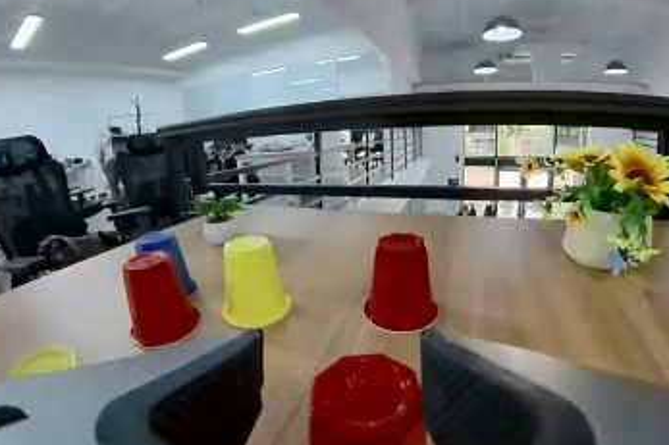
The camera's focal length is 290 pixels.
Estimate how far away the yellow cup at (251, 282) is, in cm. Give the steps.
Actual size ~ 5.6 cm
Edge pixels: (224, 282), (280, 282)
Size in pixels = 280 - 224 = 56 px
Distance from the camera = focal length * actual size / size in pixels = 290 * 5.6 / 56 = 29.0 cm
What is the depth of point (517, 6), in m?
4.364
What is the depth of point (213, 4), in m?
4.352
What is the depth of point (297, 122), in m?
0.775
